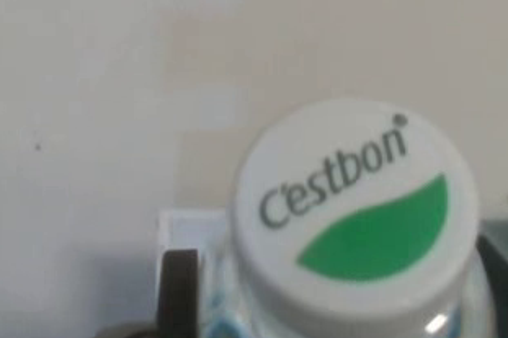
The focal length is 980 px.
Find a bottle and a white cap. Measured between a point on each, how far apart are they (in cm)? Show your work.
Bottle: pixel (345, 302), depth ≈ 13.7 cm
White cap: pixel (355, 196), depth ≈ 14.5 cm
Difference in the image plane ≈ 1.5 cm
Depth difference = 14.5 − 13.7 = 0.8 cm
Total distance = √(difference in the image plane² + depth difference²) = √(1.5² + 0.8²) = 1.7 cm
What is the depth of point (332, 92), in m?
0.456
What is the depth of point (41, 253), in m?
0.431
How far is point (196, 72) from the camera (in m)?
0.465
